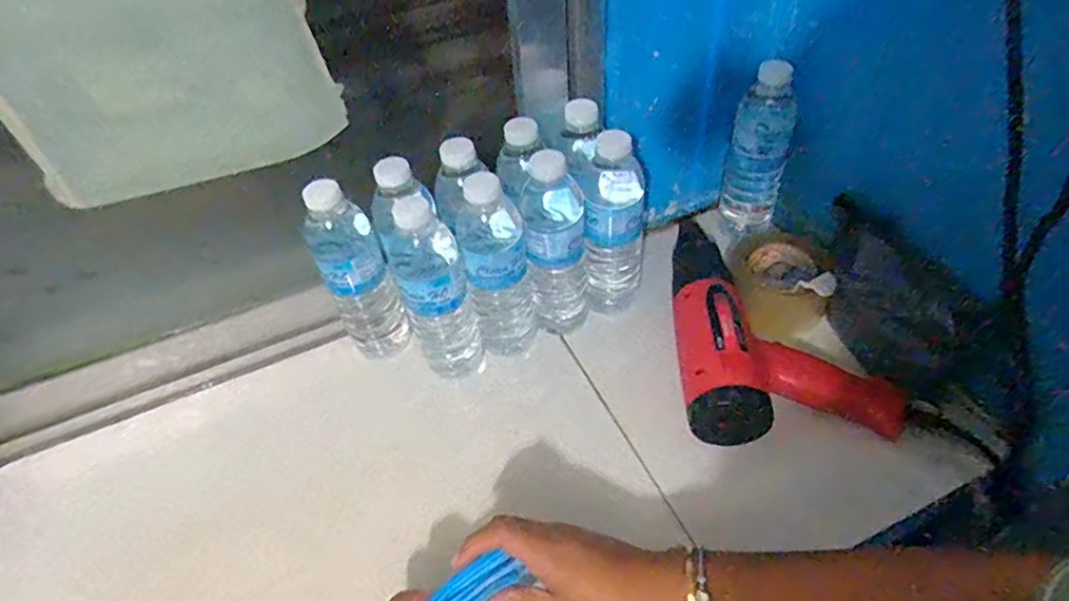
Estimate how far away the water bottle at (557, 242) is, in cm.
60.1
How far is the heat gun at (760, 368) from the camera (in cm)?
59.3
